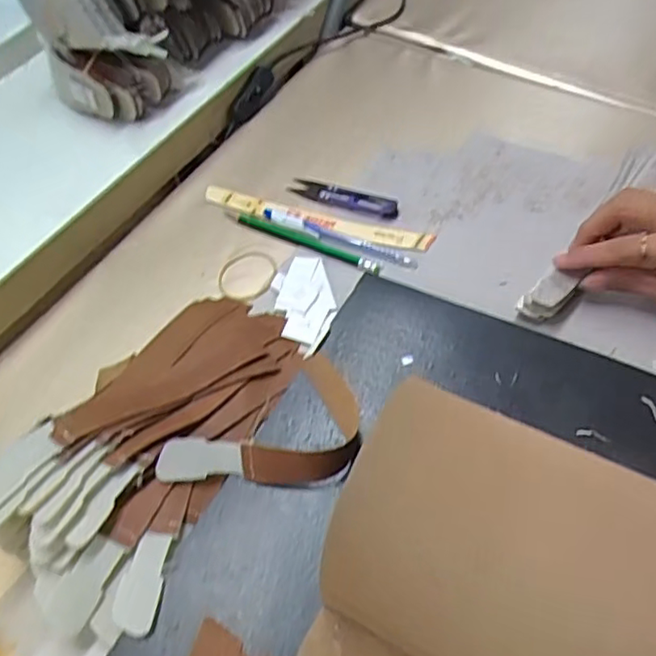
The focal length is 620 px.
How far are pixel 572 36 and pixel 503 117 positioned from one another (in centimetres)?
15.9

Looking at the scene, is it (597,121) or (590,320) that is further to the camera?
(597,121)

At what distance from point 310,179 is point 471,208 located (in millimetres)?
144

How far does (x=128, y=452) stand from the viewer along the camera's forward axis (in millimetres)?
377

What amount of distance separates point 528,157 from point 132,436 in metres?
0.401

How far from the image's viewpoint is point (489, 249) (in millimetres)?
492

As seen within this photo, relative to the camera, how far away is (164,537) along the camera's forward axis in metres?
0.366

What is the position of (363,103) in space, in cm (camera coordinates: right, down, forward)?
(3.5, -22.2, 61.0)

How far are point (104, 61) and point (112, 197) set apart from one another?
0.113 m

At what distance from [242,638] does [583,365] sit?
267mm

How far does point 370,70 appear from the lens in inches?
25.15

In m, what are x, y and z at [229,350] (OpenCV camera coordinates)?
(-0.071, 0.016, 0.442)

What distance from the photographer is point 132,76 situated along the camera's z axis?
0.527m

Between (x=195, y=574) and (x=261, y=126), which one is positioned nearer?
(x=195, y=574)

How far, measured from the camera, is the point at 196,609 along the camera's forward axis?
345 millimetres

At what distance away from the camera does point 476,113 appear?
0.618 m

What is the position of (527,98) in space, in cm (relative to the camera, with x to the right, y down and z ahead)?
(19.9, -22.8, 61.8)

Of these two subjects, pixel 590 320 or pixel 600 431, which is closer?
pixel 600 431

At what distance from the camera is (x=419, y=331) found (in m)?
0.431

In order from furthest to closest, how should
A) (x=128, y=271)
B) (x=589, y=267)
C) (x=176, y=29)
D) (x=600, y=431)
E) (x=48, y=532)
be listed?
1. (x=176, y=29)
2. (x=128, y=271)
3. (x=589, y=267)
4. (x=600, y=431)
5. (x=48, y=532)

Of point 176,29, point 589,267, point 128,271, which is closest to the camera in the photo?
point 589,267

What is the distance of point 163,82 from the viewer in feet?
1.815

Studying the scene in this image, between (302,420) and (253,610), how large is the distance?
0.379 feet
